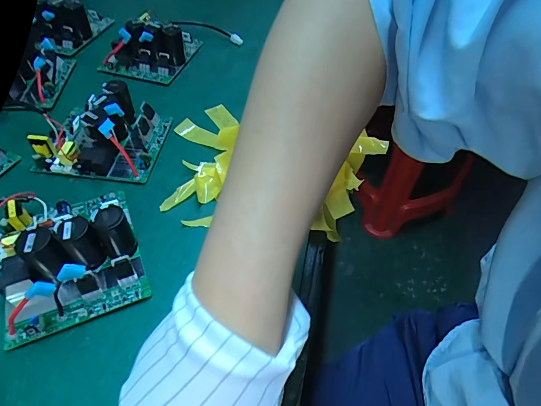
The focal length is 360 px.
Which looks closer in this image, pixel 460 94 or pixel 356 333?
pixel 460 94

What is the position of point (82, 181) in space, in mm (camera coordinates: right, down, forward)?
(-217, -25, 418)

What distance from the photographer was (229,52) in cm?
61.1

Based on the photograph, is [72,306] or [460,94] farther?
[72,306]

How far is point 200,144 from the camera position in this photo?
0.467 m

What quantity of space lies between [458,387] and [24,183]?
1.650ft

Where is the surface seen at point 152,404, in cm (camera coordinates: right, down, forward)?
(-5.3, 9.0, 16.2)

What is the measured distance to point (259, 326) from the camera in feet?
0.512

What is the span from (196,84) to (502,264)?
471 mm

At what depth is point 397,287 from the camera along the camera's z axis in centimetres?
115.3

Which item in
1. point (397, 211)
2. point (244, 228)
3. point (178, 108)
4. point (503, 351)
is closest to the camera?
point (244, 228)

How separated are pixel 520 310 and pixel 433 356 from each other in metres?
0.125

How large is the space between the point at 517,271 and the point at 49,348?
379 mm

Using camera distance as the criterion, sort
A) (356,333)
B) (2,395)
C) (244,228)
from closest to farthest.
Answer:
(244,228)
(2,395)
(356,333)

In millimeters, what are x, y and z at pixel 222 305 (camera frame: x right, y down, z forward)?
(-21, 45, 157)

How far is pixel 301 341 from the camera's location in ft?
0.543

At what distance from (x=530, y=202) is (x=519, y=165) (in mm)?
29

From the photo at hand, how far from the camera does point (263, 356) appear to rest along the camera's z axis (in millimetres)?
154

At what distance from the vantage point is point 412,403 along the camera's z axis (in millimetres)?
404

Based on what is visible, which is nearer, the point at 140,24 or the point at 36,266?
the point at 36,266

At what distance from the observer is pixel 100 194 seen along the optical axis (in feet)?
1.329

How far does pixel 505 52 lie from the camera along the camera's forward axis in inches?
6.15

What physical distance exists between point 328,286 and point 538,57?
1.047 metres
